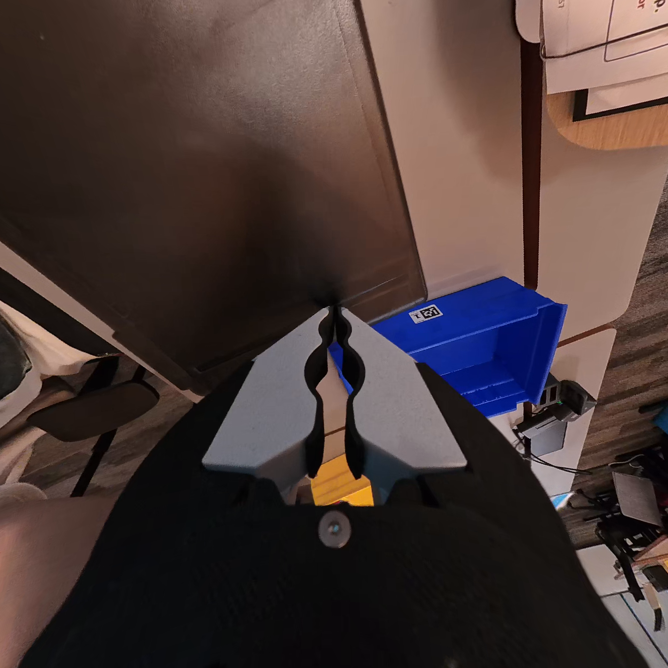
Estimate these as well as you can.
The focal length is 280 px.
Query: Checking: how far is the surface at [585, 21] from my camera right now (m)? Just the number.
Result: 0.164
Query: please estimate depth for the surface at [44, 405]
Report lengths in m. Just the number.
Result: 0.492
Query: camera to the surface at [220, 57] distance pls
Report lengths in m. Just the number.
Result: 0.090
